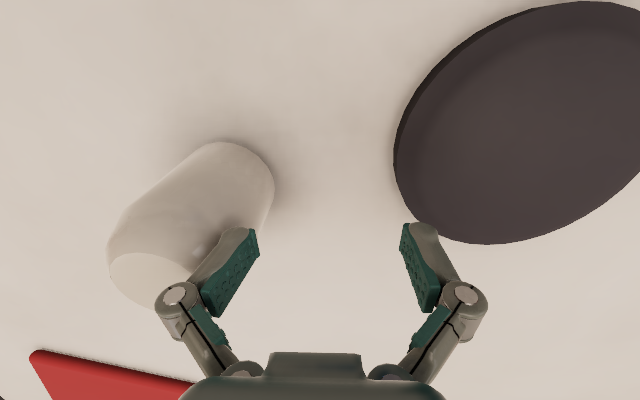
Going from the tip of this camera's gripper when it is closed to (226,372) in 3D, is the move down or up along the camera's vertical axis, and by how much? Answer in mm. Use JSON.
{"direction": "down", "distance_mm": 27}

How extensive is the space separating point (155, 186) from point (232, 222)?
0.04 metres

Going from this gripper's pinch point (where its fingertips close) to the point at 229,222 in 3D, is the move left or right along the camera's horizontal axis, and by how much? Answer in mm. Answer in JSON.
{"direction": "left", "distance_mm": 44}

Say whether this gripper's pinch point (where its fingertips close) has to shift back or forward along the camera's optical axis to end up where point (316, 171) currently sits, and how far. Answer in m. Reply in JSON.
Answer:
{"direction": "forward", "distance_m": 0.065}

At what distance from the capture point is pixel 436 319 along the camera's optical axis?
0.248 feet

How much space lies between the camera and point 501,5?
5.03 inches

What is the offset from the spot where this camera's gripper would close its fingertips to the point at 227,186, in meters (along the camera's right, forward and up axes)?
(-0.050, 0.017, 0.023)

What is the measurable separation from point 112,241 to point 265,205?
0.08 m

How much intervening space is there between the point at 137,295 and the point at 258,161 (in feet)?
0.32

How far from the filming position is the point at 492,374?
31.6cm

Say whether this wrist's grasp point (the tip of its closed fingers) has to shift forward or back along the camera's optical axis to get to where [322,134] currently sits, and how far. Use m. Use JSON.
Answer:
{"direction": "forward", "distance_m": 0.050}

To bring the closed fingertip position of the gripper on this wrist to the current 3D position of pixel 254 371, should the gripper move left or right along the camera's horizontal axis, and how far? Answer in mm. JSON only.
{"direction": "left", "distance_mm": 18}

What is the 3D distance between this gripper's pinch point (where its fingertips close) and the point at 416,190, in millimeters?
79

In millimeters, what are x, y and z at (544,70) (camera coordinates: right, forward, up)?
(105, 122, 61)

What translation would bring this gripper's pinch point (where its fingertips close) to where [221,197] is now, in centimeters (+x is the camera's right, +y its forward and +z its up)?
(-5.0, 0.8, 1.7)

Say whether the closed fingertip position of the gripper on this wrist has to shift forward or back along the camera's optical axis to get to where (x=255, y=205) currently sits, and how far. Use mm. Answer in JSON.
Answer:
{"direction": "forward", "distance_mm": 30}

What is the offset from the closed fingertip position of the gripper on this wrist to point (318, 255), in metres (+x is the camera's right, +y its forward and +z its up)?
(-0.003, 0.109, -0.032)

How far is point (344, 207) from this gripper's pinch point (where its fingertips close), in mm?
82

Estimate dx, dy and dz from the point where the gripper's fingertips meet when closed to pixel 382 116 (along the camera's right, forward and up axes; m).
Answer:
(0.037, 0.041, 0.067)

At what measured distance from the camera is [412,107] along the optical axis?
146 mm
